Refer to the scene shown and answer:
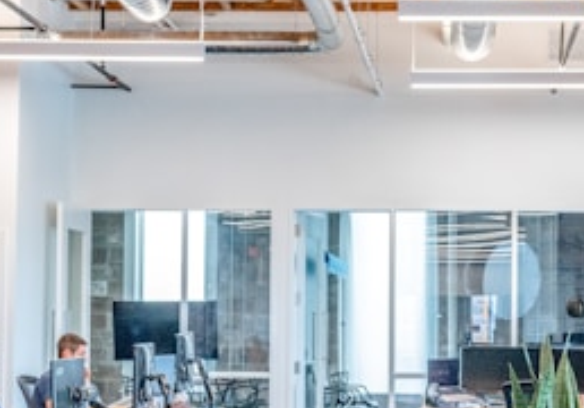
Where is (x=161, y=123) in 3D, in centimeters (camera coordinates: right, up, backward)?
(-118, 73, -1216)

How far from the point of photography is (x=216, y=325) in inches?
470

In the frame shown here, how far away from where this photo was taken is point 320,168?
1196 cm

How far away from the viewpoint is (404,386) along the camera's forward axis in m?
11.9

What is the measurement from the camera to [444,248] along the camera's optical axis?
471 inches

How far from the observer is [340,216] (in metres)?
12.3

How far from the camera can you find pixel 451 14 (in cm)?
778

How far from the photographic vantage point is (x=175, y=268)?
12116 mm

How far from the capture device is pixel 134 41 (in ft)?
29.7

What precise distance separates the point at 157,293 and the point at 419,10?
522cm

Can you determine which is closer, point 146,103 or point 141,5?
point 141,5

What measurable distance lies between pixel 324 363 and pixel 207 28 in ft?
10.9

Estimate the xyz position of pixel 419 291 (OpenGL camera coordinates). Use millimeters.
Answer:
(1181, -806, -11975)

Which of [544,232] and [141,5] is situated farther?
[544,232]

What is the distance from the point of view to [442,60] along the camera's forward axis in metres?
11.9

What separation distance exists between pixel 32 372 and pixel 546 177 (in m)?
4.80

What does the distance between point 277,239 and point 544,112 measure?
2.69 meters

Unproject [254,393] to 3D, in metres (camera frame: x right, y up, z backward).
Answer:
(-0.34, -1.73, -11.96)

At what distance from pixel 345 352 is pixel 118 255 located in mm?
2304

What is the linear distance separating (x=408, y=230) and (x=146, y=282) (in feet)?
8.10
